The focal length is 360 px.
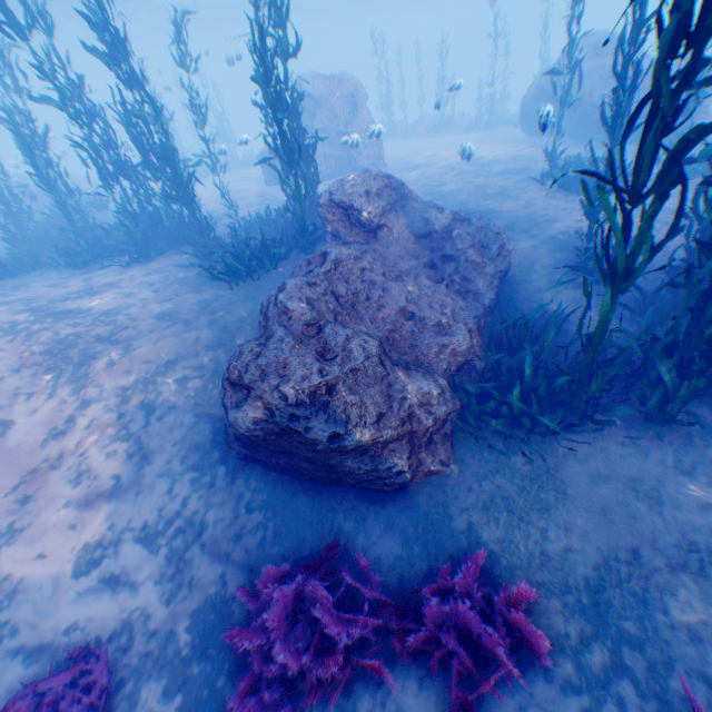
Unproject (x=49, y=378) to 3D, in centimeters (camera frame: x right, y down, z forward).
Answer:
(-571, 43, 664)

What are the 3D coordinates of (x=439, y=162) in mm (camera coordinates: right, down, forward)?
(4162, -9565, 17641)

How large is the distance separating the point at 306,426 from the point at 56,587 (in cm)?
411

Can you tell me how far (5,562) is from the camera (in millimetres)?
4902

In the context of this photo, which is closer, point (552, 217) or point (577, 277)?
point (577, 277)

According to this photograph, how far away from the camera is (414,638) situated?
3.71 metres

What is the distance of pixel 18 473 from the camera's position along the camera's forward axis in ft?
18.3

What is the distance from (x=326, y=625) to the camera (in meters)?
3.81

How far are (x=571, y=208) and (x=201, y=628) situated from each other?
11.6 meters

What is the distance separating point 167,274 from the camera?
32.6 ft

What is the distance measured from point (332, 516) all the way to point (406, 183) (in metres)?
13.9

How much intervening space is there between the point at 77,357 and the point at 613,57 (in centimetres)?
1094

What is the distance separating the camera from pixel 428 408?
193 inches

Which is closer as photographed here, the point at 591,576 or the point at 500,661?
the point at 500,661

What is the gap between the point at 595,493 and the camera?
456cm

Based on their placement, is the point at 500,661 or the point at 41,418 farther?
the point at 41,418

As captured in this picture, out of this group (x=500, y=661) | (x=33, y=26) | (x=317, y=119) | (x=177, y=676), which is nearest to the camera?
(x=500, y=661)

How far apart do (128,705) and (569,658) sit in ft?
16.1

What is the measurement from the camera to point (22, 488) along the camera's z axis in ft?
17.9

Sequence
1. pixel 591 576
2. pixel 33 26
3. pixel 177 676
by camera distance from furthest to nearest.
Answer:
pixel 33 26 → pixel 177 676 → pixel 591 576

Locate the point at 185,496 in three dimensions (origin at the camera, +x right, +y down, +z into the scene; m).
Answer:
(-2.62, 2.16, 5.45)

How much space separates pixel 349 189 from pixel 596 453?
6329 mm

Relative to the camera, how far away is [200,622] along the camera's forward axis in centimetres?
461
